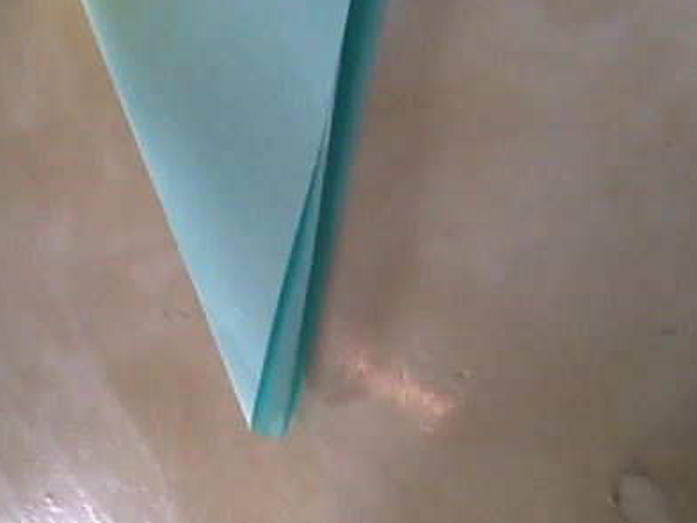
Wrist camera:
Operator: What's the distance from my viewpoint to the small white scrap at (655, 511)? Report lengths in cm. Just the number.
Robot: 7.4
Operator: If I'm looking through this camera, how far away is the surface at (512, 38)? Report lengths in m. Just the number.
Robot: 0.078
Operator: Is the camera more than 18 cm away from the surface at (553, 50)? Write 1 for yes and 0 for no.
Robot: 0
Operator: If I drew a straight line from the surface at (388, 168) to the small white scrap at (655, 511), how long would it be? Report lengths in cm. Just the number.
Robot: 4.9
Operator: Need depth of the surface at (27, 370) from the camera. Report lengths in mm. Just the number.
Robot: 144
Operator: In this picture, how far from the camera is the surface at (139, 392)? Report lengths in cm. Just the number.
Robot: 12.3
